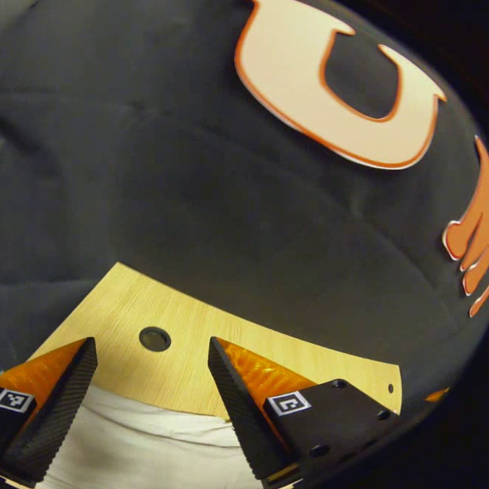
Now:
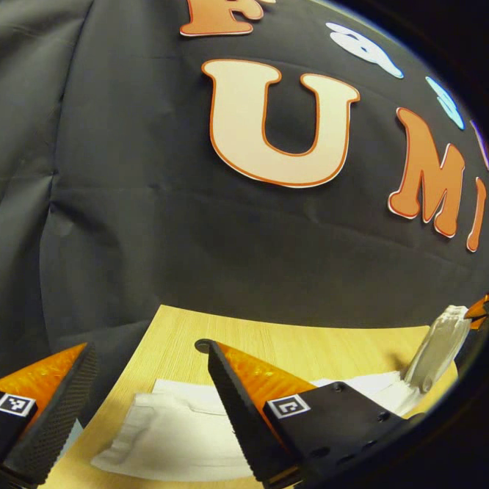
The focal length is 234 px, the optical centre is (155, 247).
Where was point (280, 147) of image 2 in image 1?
[342, 97]
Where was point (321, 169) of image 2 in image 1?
[391, 150]
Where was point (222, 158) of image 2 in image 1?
[249, 87]
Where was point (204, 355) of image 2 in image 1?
[145, 349]
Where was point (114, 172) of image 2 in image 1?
[74, 79]
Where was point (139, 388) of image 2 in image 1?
hidden
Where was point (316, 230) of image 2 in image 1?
[349, 227]
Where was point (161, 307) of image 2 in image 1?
[116, 266]
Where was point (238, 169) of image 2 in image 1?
[269, 107]
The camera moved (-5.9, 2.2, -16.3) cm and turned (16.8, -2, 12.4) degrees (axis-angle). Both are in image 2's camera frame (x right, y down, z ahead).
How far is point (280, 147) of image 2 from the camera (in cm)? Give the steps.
Match in image 1: (342, 97)
Lens distortion: too large to triangulate
Depth ≈ 36.9 cm
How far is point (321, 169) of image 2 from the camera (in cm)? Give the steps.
Match in image 1: (391, 150)
Lens distortion: too large to triangulate
Depth ≈ 35.2 cm
